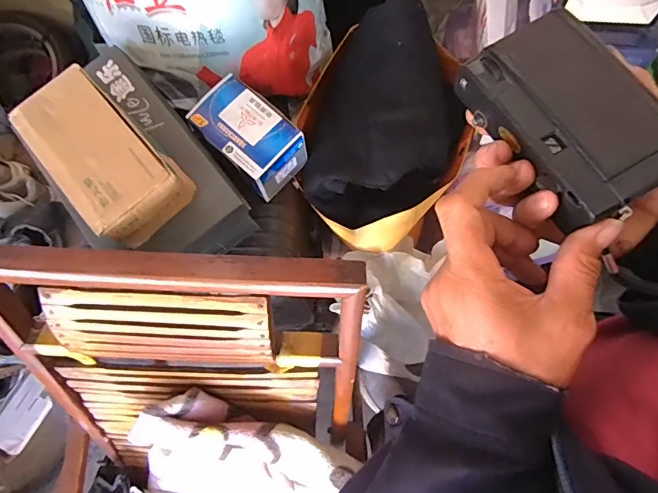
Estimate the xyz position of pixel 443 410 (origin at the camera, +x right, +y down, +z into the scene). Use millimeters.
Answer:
(64, 93, 248)

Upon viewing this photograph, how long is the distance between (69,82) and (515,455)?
1.815 ft

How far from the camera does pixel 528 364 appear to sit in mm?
234

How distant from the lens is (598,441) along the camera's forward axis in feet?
0.769

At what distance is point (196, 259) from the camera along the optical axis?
44.6 cm

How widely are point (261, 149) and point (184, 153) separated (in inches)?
3.80

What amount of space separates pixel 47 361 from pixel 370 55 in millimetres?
593

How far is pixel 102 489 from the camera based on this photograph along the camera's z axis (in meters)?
0.749

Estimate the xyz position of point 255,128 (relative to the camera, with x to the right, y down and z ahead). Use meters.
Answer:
(-0.095, -0.152, 0.555)

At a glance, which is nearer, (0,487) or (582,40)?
(582,40)

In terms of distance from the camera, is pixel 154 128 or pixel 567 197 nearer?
pixel 567 197

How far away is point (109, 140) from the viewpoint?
46.7cm

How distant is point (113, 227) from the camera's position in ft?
1.476

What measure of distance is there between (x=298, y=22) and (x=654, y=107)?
1.542ft

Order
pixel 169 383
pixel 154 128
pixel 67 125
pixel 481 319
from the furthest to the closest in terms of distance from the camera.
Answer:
pixel 169 383 → pixel 154 128 → pixel 67 125 → pixel 481 319

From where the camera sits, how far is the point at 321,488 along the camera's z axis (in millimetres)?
640

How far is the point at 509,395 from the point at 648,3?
45.5 centimetres

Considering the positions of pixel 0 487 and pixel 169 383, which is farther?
pixel 0 487

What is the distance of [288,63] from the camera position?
617 millimetres

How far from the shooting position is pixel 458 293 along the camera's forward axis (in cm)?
24.5

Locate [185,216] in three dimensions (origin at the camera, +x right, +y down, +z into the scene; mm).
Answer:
(-175, -36, 517)

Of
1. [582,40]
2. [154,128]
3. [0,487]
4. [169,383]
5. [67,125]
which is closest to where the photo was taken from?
[582,40]

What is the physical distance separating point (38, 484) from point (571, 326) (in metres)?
1.273
